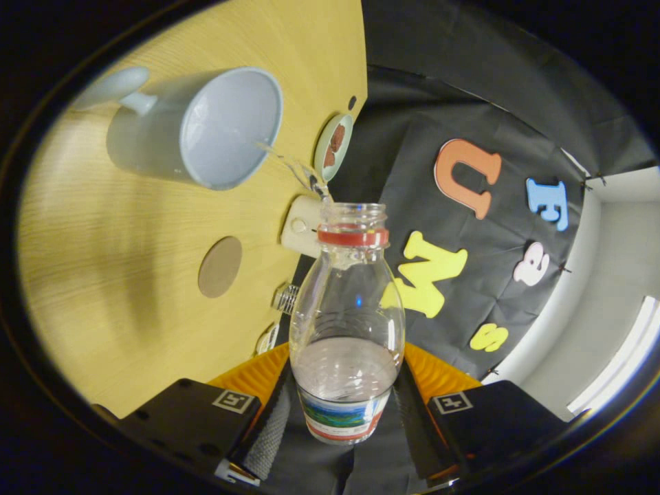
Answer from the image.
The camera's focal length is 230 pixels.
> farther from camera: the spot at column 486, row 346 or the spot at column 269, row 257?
spot at column 486, row 346
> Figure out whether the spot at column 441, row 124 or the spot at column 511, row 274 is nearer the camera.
spot at column 441, row 124
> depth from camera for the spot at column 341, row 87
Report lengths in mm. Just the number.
417
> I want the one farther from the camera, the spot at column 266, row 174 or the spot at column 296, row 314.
spot at column 266, row 174
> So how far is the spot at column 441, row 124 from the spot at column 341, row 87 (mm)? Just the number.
507
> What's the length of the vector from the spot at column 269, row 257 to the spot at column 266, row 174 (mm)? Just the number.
249
